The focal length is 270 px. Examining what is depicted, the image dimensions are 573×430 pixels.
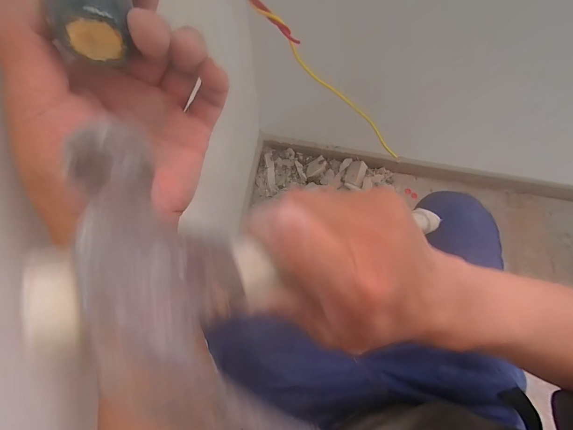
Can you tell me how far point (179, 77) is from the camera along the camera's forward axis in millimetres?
168

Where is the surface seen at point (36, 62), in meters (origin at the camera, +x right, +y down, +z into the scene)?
(-0.104, -0.064, 0.114)

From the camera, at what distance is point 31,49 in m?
0.11

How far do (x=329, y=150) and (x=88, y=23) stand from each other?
78.3 centimetres

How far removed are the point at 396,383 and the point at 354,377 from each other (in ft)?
0.19

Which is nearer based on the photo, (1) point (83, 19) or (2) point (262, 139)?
(1) point (83, 19)

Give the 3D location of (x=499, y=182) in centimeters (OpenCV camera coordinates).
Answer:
(63.7, -9.6, 81.5)

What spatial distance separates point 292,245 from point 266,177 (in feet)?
2.41

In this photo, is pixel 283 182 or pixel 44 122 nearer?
pixel 44 122

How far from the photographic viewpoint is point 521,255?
30.90 inches

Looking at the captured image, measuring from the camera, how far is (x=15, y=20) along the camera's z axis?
0.353ft

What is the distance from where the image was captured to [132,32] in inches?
4.69

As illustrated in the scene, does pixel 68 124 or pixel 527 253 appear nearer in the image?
pixel 68 124

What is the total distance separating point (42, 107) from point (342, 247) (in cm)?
14.0

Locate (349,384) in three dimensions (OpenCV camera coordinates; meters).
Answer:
(0.091, 0.247, 0.399)

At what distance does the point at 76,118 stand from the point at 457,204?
1.537ft

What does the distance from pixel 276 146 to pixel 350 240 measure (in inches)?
30.59

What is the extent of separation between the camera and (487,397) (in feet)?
1.17

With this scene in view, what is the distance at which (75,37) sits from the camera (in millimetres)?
114

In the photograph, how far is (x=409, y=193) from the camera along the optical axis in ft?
2.92

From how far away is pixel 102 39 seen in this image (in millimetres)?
117
